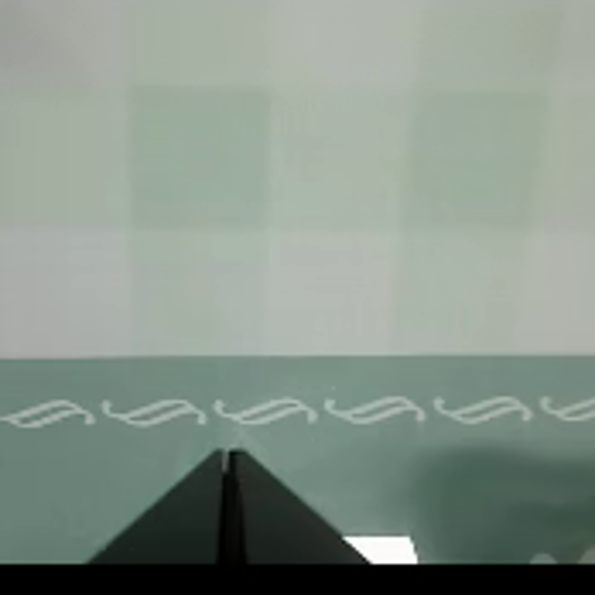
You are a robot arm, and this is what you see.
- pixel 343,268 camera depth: 9.9 inches
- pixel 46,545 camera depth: 10.3 inches
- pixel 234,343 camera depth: 9.9 inches
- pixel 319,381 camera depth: 10.3 inches
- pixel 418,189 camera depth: 9.8 inches
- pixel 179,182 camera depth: 9.2 inches
